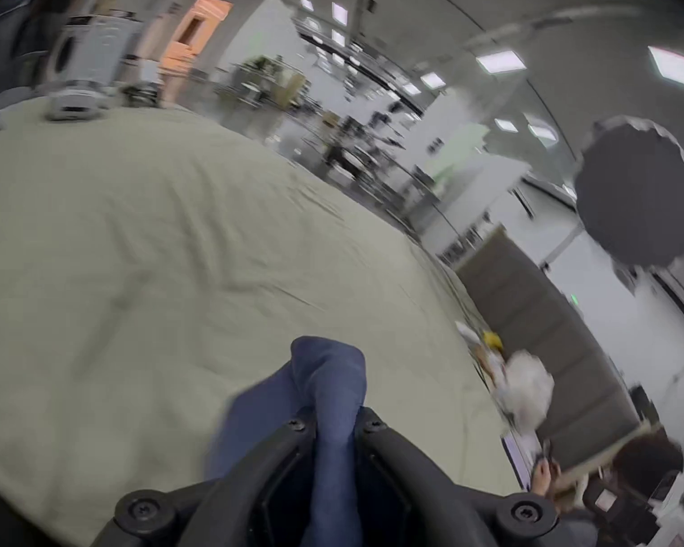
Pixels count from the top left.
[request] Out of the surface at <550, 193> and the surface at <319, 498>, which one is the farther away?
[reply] It's the surface at <550, 193>.
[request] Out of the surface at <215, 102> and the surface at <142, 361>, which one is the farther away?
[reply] It's the surface at <215, 102>.
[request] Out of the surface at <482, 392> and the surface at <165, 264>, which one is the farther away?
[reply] It's the surface at <482, 392>.
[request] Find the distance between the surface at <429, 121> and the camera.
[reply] That's 506.4 centimeters.
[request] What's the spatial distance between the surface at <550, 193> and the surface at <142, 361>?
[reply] The distance is about 992.7 centimeters.
